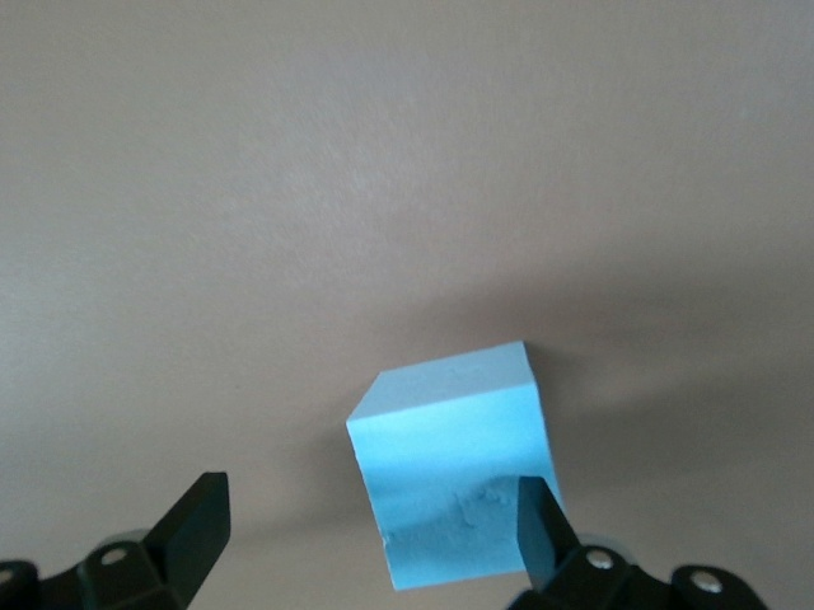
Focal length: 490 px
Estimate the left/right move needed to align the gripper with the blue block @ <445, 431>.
0.021 metres right.
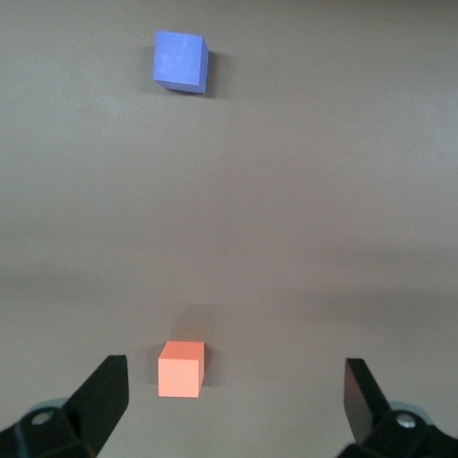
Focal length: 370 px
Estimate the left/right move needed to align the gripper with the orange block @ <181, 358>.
0.111 metres left.
